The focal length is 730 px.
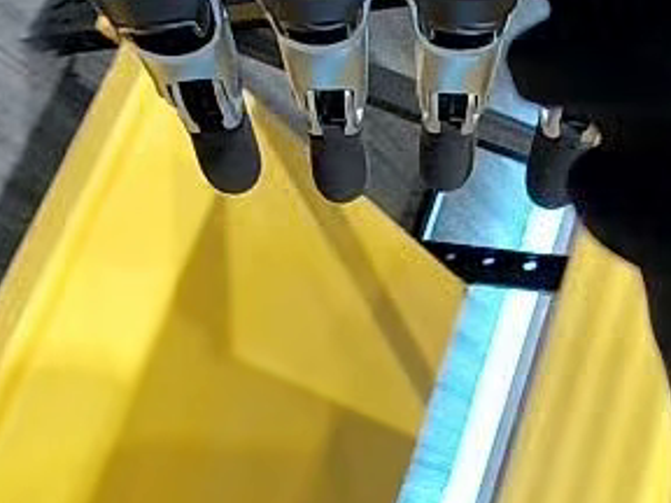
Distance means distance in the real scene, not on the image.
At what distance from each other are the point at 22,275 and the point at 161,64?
0.307 meters

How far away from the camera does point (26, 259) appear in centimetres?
41.2

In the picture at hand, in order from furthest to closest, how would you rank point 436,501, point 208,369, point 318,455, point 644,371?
point 436,501 > point 318,455 > point 208,369 > point 644,371

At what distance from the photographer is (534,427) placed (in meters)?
0.185

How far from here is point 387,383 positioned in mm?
597

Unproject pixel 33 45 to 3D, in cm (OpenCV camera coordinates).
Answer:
(-22.1, -14.9, 57.9)

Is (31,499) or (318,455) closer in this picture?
(31,499)

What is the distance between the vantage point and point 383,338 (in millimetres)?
594

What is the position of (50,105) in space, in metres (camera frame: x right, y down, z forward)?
(-0.214, -0.107, 0.585)

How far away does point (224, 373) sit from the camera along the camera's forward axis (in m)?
0.468

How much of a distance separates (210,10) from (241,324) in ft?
1.213

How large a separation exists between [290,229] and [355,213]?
0.237 feet

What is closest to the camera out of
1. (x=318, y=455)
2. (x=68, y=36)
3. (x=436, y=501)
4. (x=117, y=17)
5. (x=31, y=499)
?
(x=117, y=17)

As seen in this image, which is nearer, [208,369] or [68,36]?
[208,369]

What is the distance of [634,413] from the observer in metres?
0.172

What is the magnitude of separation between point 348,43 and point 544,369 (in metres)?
0.102

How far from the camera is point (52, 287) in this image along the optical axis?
0.392 meters

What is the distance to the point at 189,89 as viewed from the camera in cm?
14.4

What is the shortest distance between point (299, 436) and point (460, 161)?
14.63 inches

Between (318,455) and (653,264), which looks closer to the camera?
(653,264)

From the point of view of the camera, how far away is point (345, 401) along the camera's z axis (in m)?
0.554

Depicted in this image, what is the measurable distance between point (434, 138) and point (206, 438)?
33.1cm

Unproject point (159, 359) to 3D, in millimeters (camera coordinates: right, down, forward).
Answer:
(-104, 65, 433)
